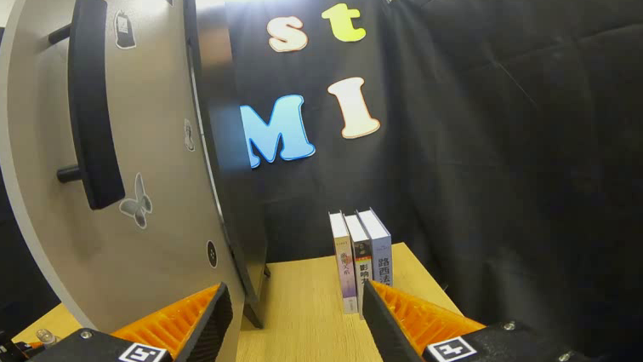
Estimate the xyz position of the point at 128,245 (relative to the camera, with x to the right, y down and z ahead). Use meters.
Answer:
(-0.156, 0.064, 0.176)

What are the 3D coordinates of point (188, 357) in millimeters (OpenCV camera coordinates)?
(-48, 79, 74)

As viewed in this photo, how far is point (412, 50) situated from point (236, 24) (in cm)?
81.3

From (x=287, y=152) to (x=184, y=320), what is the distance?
961mm

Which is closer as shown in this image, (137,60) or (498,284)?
(137,60)

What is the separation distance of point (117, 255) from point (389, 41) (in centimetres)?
126.9

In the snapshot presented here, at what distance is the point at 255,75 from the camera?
1.03 m

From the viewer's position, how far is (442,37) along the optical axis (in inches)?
30.42

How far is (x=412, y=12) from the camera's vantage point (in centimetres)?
90.3

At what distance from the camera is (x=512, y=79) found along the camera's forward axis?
0.57m

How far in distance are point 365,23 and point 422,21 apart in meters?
0.31

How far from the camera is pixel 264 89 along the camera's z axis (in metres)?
1.03

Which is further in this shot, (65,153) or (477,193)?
(477,193)

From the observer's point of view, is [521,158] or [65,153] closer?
[65,153]

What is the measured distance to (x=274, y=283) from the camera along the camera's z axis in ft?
2.41

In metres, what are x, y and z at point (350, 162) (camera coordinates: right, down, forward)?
(0.113, -0.080, 1.034)

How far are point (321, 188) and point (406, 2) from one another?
101.1 cm

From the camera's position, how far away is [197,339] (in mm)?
88

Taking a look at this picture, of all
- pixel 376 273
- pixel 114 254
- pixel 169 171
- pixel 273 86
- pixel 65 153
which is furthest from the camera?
pixel 273 86

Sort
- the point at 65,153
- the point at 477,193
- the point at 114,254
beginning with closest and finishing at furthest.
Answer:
the point at 65,153
the point at 114,254
the point at 477,193

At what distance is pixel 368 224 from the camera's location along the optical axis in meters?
0.54

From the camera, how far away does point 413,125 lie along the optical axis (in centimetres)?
97.3

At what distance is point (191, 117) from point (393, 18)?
3.688 feet
